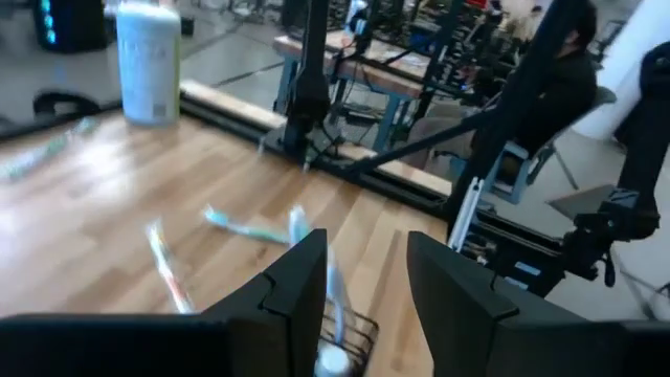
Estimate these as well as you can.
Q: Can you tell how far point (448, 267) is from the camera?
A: 7.8 centimetres
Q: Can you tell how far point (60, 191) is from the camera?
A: 49.1 centimetres
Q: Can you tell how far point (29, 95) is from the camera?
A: 230.7 centimetres
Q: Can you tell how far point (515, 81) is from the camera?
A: 53.7 centimetres
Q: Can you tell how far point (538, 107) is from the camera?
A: 173.6 centimetres
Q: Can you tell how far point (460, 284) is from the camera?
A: 7.0 centimetres
